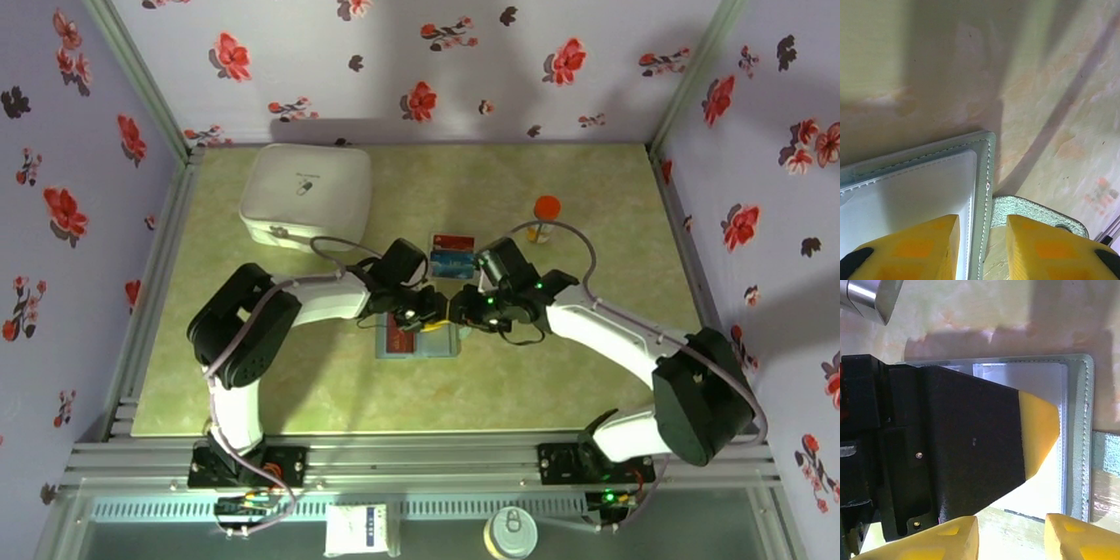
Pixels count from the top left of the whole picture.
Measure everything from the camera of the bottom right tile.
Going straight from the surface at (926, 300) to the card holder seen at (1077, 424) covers 14.2 cm.
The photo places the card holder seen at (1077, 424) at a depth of 15.1 cm.
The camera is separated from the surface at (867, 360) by 9.4 cm.
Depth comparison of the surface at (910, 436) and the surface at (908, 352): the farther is the surface at (908, 352).
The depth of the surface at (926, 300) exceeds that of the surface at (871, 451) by 11.7 cm.
